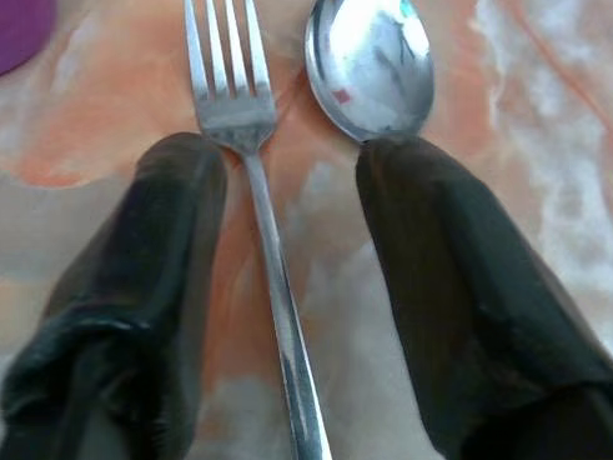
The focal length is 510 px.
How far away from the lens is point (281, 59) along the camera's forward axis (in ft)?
0.499

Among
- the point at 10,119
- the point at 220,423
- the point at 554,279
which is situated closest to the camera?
the point at 554,279

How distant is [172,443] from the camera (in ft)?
0.228

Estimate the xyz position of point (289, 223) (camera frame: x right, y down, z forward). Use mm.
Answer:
(-5, -2, 132)

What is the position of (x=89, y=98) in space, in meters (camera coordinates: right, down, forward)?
(-0.061, -0.037, 0.138)

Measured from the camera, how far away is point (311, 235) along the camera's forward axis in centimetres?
13.1

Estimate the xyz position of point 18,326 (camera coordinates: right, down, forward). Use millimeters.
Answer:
(-65, 22, 111)

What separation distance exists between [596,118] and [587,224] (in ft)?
0.141

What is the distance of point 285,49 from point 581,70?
0.107 m

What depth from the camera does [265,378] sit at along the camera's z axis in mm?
114

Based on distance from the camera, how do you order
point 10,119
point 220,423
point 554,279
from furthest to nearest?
point 10,119 > point 220,423 > point 554,279

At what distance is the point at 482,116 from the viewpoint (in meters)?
0.163

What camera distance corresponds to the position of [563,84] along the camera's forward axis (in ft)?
0.576

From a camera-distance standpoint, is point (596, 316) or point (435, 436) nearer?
point (435, 436)

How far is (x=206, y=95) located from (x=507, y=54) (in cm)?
10.9

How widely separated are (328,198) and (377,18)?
5.3 cm

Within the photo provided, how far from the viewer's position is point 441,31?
0.177 m

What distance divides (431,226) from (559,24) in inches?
6.36

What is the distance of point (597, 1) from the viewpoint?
0.652 ft

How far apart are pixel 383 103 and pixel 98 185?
0.080 meters

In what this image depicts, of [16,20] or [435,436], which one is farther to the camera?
[16,20]

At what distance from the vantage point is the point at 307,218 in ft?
0.437
